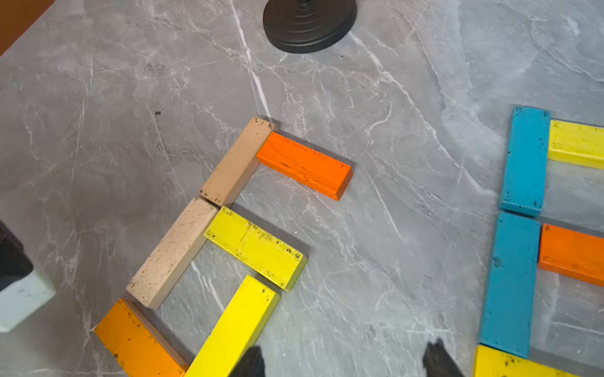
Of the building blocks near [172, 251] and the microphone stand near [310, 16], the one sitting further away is the microphone stand.
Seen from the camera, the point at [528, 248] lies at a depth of 23.9 cm.
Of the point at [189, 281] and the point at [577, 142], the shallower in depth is the point at [577, 142].
